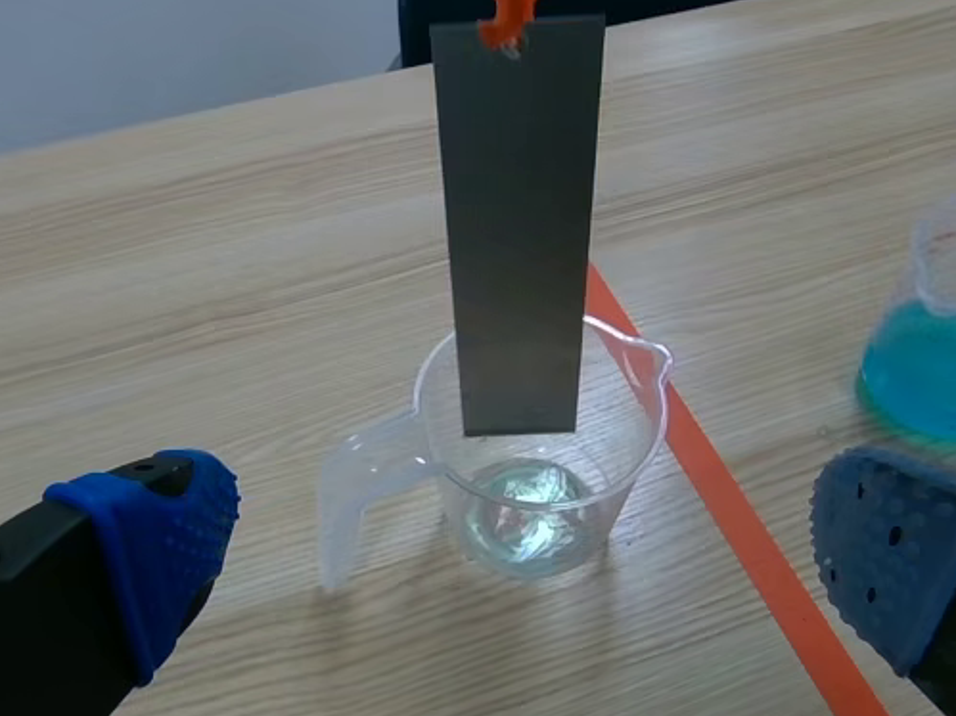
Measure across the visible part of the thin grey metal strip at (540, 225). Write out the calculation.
True size: about 4.0 cm
Edges: (448, 231), (591, 223)
Size in the image = sqrt((591 - 448)^2 + (231 - 223)^2) = 143 px
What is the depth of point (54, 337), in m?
0.42
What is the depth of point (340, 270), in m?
0.45
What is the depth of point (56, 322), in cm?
42.7
